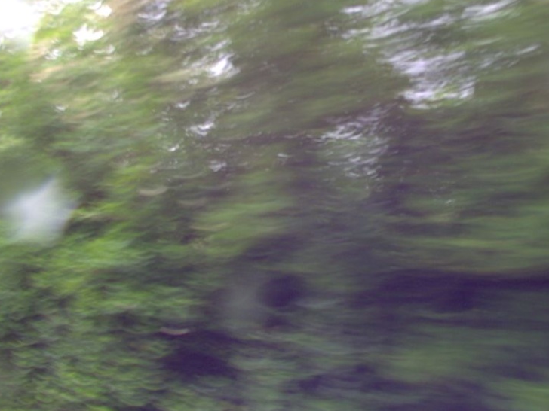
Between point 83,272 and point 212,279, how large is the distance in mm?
1646

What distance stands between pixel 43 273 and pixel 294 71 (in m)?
3.91

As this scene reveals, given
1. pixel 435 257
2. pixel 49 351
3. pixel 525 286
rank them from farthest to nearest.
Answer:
1. pixel 49 351
2. pixel 435 257
3. pixel 525 286

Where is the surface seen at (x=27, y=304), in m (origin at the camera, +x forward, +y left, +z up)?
(6.66, 2.15, -0.85)

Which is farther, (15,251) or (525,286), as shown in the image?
(15,251)

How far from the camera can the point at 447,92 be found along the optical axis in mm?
2884

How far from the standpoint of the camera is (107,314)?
18.5 feet

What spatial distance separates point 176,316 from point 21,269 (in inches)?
98.8

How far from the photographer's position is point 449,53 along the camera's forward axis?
268 cm

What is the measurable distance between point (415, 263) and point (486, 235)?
27.5 inches

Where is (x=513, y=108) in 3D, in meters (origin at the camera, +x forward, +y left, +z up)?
(3.19, -1.02, 0.40)

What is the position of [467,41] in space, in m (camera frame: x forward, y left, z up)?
(2.67, -0.68, 0.56)

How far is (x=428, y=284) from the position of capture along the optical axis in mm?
3618

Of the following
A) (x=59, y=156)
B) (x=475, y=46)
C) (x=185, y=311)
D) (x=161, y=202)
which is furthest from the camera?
(x=59, y=156)

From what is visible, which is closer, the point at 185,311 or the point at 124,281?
the point at 185,311

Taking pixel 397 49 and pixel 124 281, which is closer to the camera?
pixel 397 49

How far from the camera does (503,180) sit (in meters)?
3.06

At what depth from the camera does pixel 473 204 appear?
332cm

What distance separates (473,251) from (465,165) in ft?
1.23

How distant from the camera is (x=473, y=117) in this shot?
3171 millimetres

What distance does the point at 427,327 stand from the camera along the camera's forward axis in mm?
3555

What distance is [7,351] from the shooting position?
708cm

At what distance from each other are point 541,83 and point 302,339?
9.76ft
